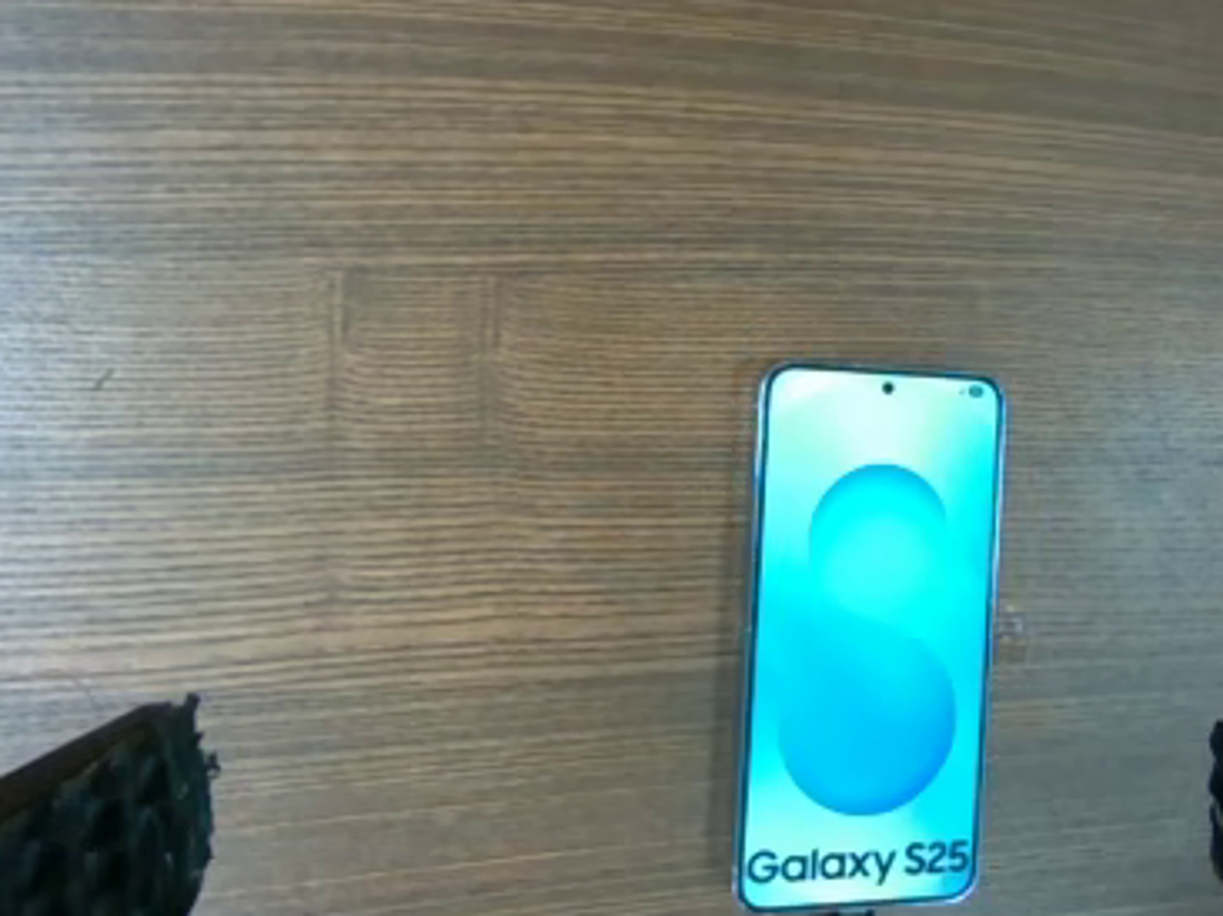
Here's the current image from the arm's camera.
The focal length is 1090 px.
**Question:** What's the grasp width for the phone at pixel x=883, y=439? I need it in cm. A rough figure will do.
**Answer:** 7 centimeters

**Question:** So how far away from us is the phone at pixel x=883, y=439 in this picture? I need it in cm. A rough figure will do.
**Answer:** 29 centimeters

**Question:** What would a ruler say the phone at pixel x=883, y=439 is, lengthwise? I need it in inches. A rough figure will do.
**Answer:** 6 inches

